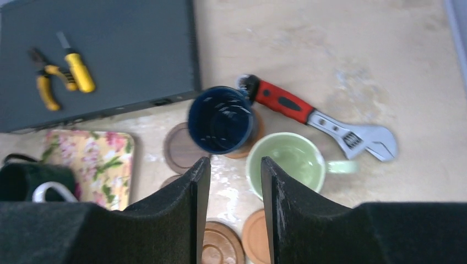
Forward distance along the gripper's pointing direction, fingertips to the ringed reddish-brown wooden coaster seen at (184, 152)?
0.150m
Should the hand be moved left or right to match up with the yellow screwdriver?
left
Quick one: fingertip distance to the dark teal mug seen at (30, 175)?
0.406m
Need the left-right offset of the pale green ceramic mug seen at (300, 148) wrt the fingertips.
right by 0.080m
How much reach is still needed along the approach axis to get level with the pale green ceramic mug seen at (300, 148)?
0.092m
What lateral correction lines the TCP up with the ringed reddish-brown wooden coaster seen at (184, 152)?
left by 0.090m
